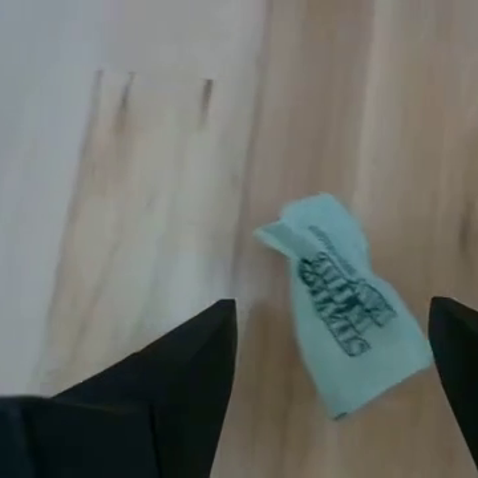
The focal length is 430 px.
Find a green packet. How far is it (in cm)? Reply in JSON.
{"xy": [364, 344], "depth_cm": 12.5}
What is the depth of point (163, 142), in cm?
14.4
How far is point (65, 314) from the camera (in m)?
0.137
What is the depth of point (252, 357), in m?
0.131
